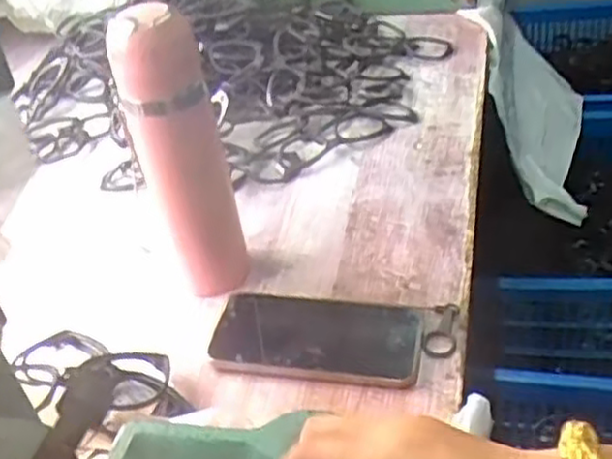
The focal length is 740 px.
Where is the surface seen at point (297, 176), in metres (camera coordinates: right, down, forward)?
(-0.008, -0.054, 0.759)

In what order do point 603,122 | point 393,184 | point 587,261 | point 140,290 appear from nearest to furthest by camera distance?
point 140,290 < point 393,184 < point 587,261 < point 603,122

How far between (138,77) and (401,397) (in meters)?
0.291

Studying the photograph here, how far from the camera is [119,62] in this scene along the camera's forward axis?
51.3 centimetres

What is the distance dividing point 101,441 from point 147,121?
0.741 feet

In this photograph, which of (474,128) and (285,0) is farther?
(285,0)

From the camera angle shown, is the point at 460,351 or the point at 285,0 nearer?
the point at 460,351

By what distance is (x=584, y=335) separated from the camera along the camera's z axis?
1144 millimetres

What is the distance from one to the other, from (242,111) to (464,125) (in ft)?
0.819

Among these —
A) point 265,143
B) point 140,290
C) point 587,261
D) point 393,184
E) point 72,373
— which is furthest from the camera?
point 587,261

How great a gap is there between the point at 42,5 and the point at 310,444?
0.862 m

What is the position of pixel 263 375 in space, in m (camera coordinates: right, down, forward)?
(-0.032, 0.109, 0.556)

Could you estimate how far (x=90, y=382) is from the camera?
53.9cm

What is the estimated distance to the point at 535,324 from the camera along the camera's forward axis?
1.141 meters

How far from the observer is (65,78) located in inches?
37.64

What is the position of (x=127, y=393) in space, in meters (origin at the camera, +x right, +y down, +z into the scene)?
(-0.132, 0.121, 0.548)

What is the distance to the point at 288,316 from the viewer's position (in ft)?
1.915

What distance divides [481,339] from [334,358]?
67.7cm

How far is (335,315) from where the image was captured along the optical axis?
581 millimetres

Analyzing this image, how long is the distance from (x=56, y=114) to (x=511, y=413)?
27.43 inches

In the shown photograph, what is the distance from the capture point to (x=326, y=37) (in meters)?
0.930

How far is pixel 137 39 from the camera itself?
50.1cm
